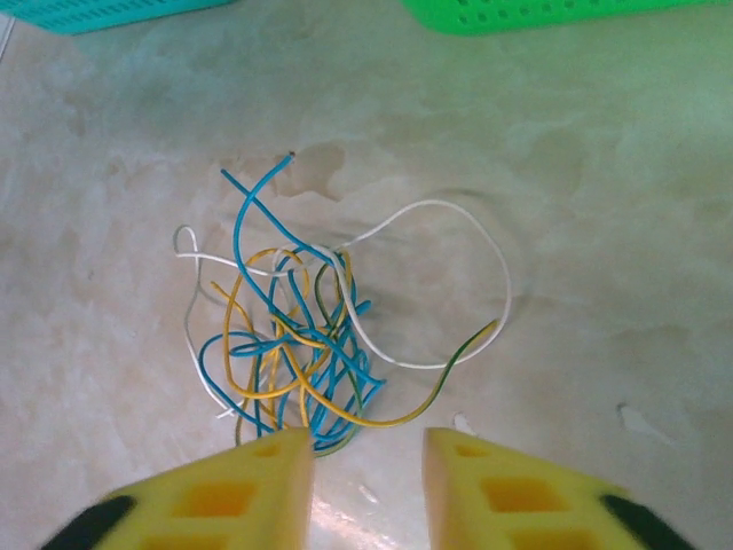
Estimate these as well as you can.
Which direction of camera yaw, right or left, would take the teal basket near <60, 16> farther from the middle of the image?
right

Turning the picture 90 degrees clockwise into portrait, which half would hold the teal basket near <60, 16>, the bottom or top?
top

